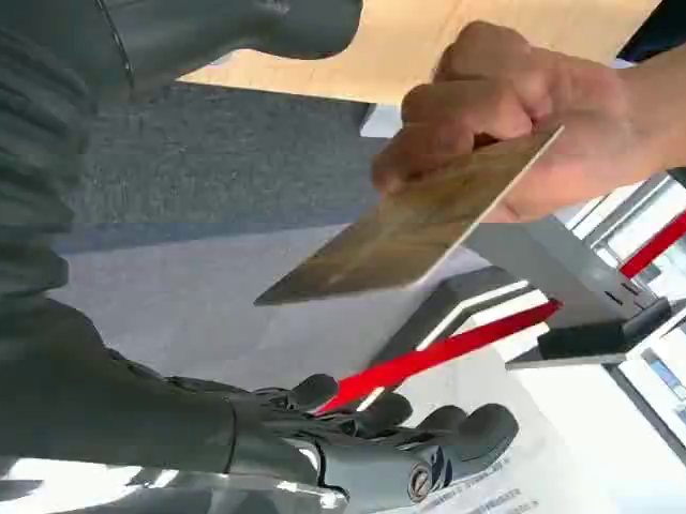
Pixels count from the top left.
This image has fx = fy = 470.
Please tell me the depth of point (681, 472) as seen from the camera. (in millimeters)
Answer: Estimated at 2867 mm.
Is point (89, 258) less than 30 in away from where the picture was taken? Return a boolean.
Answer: False
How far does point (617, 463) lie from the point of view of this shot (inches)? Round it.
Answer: Looks like 109 in.
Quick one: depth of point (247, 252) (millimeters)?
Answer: I'd estimate 1779 mm.
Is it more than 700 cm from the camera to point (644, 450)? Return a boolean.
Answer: False
